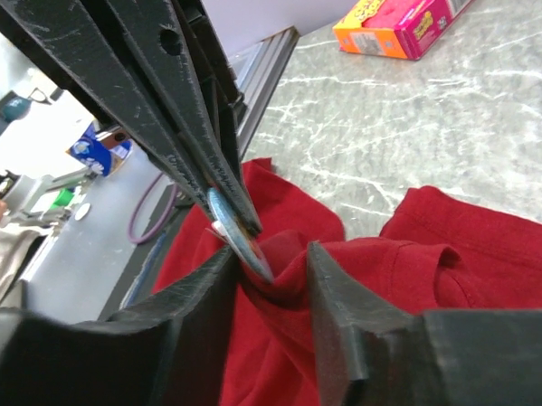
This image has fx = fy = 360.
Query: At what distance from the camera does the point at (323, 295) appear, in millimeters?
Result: I'd estimate 90 millimeters.
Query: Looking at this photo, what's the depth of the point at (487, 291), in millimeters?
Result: About 200 millimeters.
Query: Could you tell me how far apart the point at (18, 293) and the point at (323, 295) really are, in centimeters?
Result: I get 82.4 centimeters.
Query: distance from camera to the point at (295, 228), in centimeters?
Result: 35.3 centimeters from the camera.
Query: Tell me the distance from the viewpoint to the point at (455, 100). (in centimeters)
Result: The point at (455, 100) sits about 32.4 centimeters away.
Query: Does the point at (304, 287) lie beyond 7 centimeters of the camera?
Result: yes
